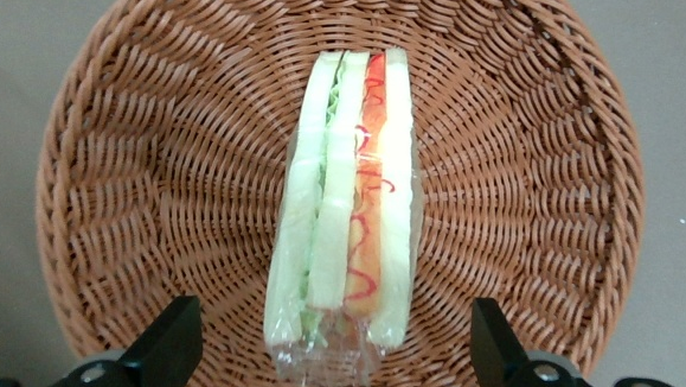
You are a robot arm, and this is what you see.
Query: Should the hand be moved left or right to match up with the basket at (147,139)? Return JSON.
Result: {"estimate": "left"}
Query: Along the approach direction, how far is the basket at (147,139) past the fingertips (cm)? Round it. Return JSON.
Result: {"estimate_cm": 10}
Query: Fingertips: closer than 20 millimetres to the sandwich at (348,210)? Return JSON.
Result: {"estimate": false}
